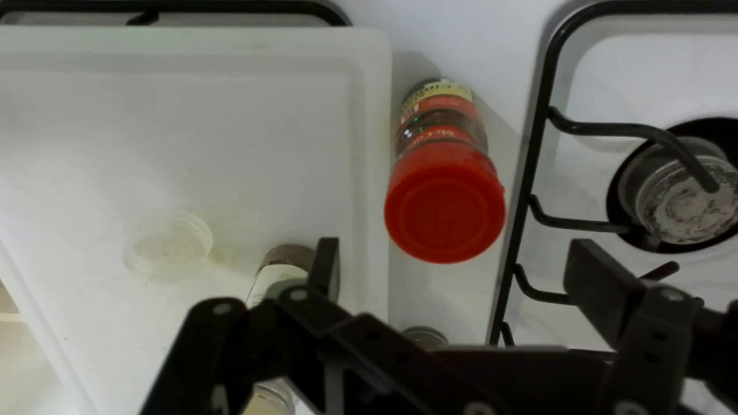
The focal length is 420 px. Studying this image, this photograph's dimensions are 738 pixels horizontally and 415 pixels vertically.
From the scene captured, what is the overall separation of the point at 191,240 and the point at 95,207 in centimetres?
6.8

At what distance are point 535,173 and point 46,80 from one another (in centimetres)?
27.8

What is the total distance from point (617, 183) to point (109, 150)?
31.1 cm

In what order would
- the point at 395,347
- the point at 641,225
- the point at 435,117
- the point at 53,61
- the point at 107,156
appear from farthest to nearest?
the point at 641,225 → the point at 107,156 → the point at 53,61 → the point at 435,117 → the point at 395,347

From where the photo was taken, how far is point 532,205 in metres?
0.269

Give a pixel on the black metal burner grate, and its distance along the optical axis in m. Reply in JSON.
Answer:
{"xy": [612, 128], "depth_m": 0.214}

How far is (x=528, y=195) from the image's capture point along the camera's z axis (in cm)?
27.0

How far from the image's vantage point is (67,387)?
37.2cm

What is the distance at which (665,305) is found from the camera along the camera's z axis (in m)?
0.111

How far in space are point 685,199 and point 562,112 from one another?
9.6 centimetres

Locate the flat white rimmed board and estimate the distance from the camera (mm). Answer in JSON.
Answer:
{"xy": [202, 132], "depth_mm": 228}

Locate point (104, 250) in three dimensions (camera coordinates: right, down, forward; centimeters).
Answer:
(-17.8, 2.7, 28.1)

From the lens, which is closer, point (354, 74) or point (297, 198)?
point (354, 74)

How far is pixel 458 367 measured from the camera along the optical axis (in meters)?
0.087

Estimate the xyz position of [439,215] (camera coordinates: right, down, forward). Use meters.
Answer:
(0.025, 0.002, 0.157)

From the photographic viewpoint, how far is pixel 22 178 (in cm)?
25.8

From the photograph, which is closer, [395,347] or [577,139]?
[395,347]

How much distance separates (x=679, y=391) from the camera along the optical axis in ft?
0.245

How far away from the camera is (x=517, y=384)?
0.281 ft
